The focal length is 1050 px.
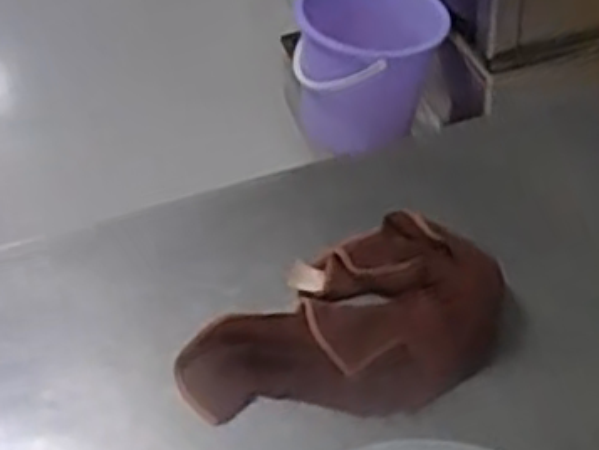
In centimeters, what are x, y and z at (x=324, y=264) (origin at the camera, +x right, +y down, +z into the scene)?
(1.9, 3.1, 81.5)

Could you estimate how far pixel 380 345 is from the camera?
0.737m

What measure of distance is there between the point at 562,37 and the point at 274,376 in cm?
120.2

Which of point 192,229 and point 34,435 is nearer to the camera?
point 34,435

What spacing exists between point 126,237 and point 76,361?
14.6 cm

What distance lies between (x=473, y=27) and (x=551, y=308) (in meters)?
1.128

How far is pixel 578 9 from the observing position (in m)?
1.753

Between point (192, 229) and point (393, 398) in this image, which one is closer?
point (393, 398)

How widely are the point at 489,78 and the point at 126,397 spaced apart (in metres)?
1.171

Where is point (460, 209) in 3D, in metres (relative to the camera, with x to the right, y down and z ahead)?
(0.140, -0.014, 0.925)

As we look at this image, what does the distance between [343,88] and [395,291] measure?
0.994 metres

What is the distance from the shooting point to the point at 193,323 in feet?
2.605

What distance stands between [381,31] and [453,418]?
1.141m

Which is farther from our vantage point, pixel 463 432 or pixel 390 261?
pixel 390 261

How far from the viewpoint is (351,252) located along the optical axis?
2.679ft

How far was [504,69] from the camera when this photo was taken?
176.7 centimetres

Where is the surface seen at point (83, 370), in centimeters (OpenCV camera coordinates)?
(-15.8, 10.6, 76.2)

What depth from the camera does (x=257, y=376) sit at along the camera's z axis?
2.410ft

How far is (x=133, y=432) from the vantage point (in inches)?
28.32

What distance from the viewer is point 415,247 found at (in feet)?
2.611

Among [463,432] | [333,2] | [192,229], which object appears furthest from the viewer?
[333,2]

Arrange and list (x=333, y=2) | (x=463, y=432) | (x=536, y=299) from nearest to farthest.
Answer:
(x=463, y=432) < (x=536, y=299) < (x=333, y=2)

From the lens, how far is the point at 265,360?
2.430ft
